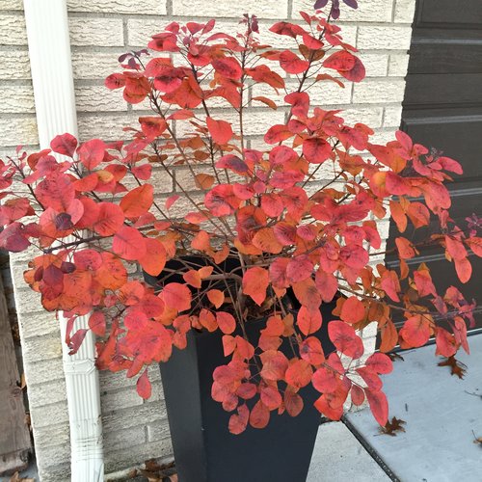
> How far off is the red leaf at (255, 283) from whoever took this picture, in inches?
About 49.7 in from the camera.
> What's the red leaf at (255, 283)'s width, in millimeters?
That'd be about 41 mm.
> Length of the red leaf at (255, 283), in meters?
About 0.063 m.
